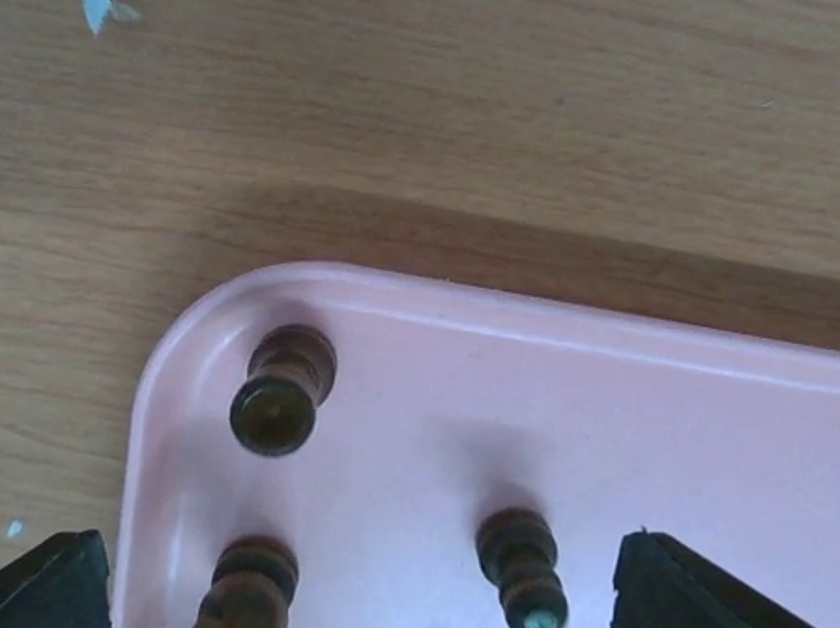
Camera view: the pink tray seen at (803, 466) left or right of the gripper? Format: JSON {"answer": "right"}
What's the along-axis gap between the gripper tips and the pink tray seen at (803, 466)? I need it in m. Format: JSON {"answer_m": 0.047}
